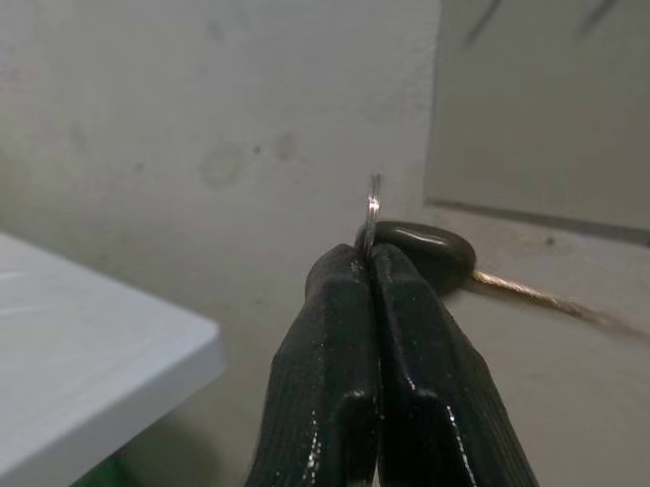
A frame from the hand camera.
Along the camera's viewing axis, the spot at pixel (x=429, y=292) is 2.9 in out.
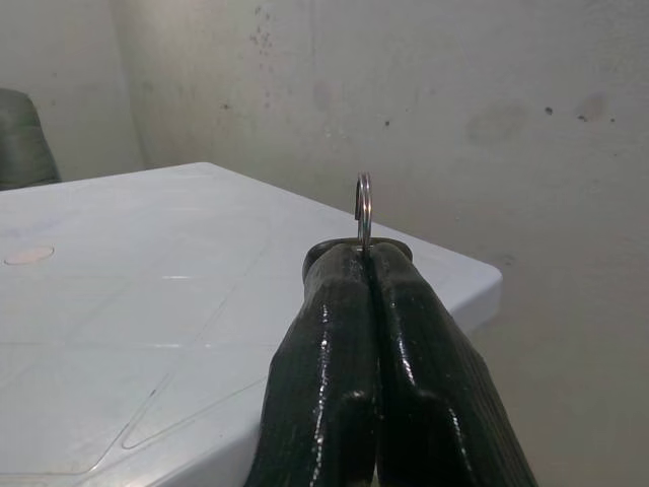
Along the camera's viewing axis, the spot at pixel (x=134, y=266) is 18.2 in out.
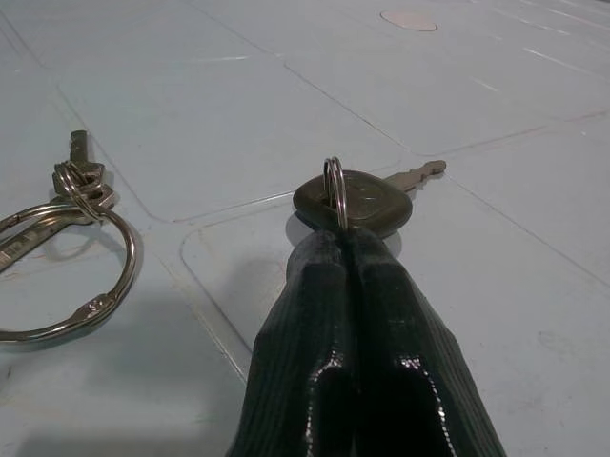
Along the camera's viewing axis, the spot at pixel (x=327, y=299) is 2.7 in out.
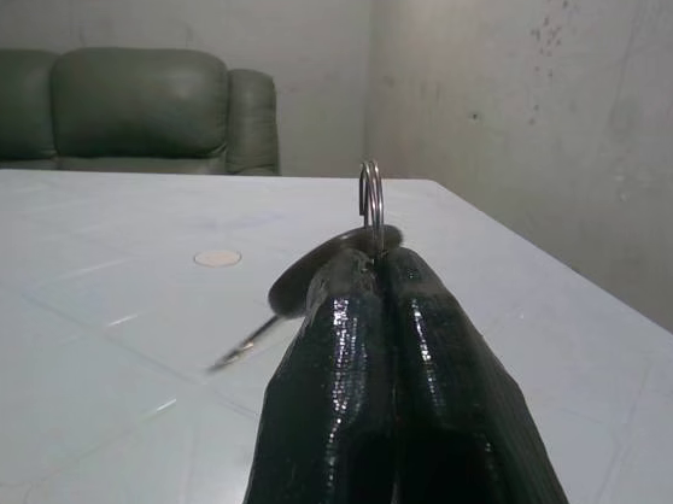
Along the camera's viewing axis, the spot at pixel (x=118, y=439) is 10.9 in out.
